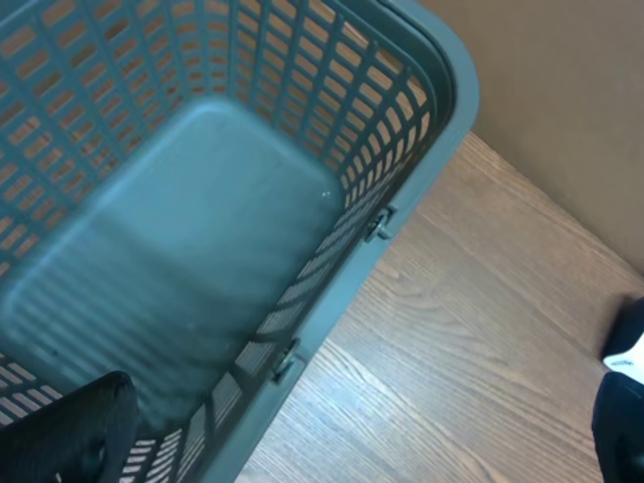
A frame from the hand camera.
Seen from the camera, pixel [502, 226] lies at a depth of 61 cm.
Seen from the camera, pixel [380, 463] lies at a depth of 50 cm.
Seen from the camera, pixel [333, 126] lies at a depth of 48 cm.
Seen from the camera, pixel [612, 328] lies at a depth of 60 cm.
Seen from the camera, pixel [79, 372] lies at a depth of 46 cm.
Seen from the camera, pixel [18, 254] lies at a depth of 45 cm.
